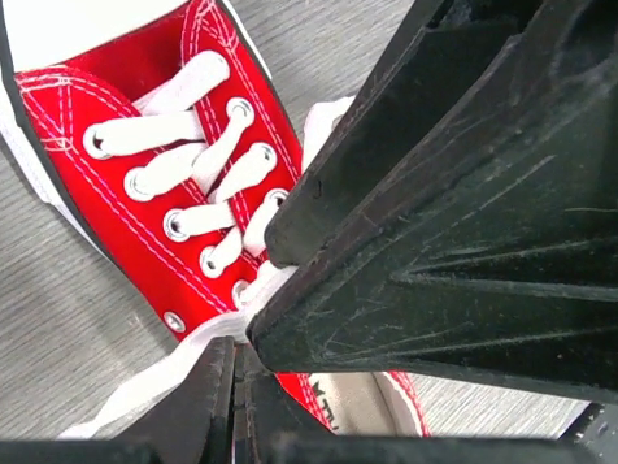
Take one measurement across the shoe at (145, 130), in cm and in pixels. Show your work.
True span ≈ 8.8 cm
Edge pixels: (35, 190), (264, 66)
Span in the image = sqrt((264 - 35)^2 + (190 - 66)^2) = 260 px
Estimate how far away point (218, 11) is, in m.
0.18
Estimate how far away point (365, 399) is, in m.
0.23
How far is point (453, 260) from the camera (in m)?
0.09
